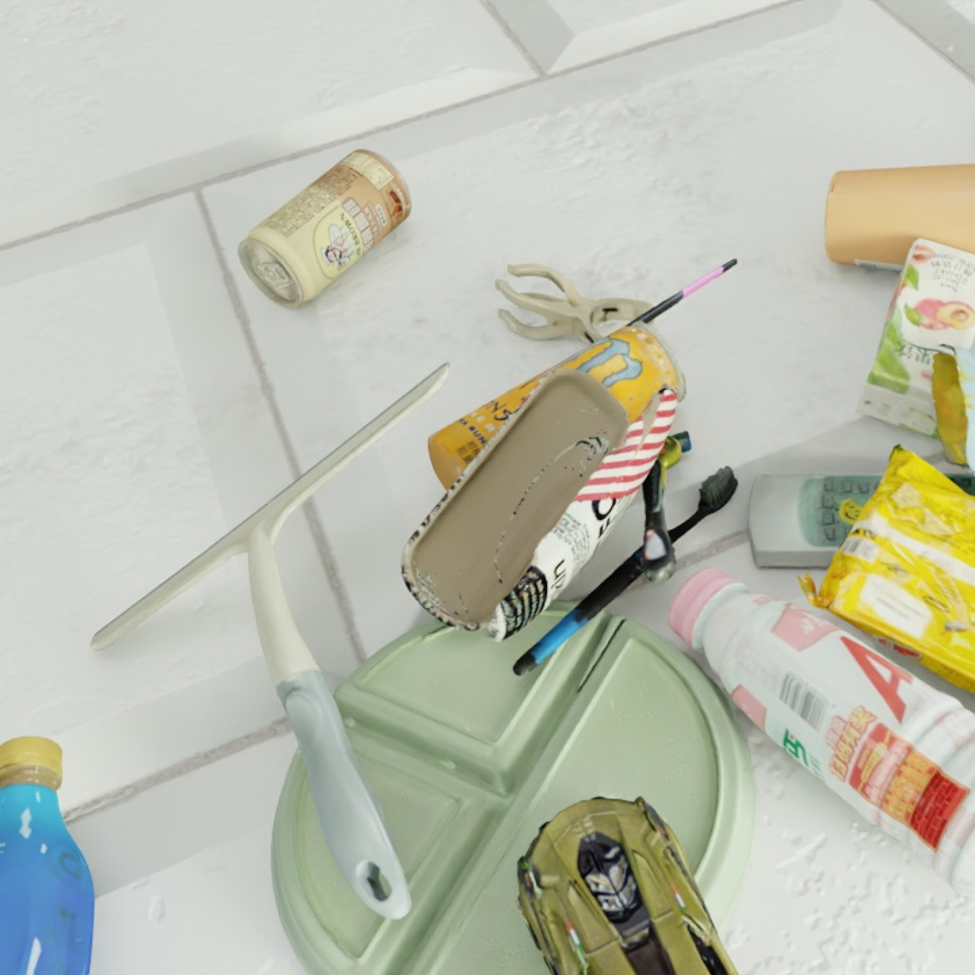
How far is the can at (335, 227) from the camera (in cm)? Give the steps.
Endpoints: (256, 286), (400, 174)
Real size ~ 12.5 cm
Size in pixels = sqrt((400 - 256)**2 + (286 - 174)**2) = 182 px
Focal length ~ 1240 px
Depth = focal length * real size / size in pixels = 1240 * 12.5 / 182 = 85.2 cm
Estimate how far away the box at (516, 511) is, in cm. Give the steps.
Endpoints: (667, 387), (465, 630)
Real size ~ 16.0 cm
Size in pixels = sqrt((667 - 465)**2 + (630 - 387)**2) = 316 px
Depth = focal length * real size / size in pixels = 1240 * 16.0 / 316 = 62.8 cm
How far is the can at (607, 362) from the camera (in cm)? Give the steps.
Endpoints: (439, 479), (668, 350)
Real size ~ 15.0 cm
Size in pixels = sqrt((668 - 439)**2 + (479 - 350)**2) = 263 px
Depth = focal length * real size / size in pixels = 1240 * 15.0 / 263 = 70.7 cm
